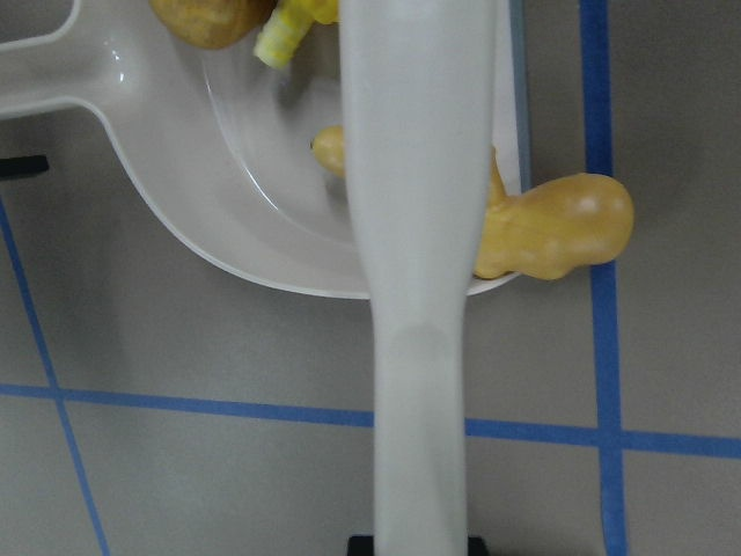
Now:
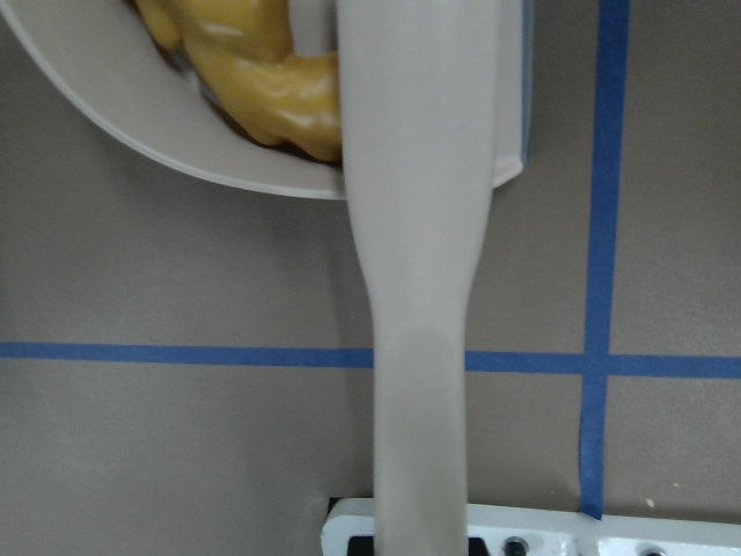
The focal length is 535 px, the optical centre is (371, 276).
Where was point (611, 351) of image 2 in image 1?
[624, 427]
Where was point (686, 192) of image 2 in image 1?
[679, 289]
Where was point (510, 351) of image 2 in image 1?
[531, 423]
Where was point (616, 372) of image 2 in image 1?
[631, 447]
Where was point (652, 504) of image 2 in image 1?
out of view
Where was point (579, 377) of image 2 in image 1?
[595, 449]
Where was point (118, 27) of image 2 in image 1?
[206, 166]
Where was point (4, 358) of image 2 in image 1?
[128, 407]
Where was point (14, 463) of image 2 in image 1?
[134, 492]
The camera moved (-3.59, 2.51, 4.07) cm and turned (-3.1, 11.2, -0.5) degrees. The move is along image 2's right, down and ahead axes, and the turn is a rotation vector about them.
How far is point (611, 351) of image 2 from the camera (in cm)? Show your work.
In image 1: (624, 427)
Lens distortion: small
Corrected for the turn = (624, 427) rotated by (3.1, -11.2, 0.5) degrees = (502, 389)
Shift in x = 502 − 611 = -109 px
Pixels from centre = 502 − 371 = 131 px
Depth = (focal length × move right − pixels from centre × move ahead) ÷ shift = (535 × (-3.59) − 131 × 4.07) ÷ (-109) = (-1920.65 − 533.17) ÷ (-109) = -2453.82 ÷ (-109) = 22.5 cm
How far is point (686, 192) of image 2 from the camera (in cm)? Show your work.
In image 1: (679, 289)
Lens distortion: small
Corrected for the turn = (679, 289) rotated by (3.1, -11.2, 0.5) degrees = (552, 262)
Shift in x = 552 − 686 = -134 px
Pixels from centre = 552 − 371 = 181 px
Depth = (focal length × move right − pixels from centre × move ahead) ÷ shift = (535 × (-3.59) − 181 × 4.07) ÷ (-134) = (-1920.65 − 736.67) ÷ (-134) = -2657.32 ÷ (-134) = 19.8 cm
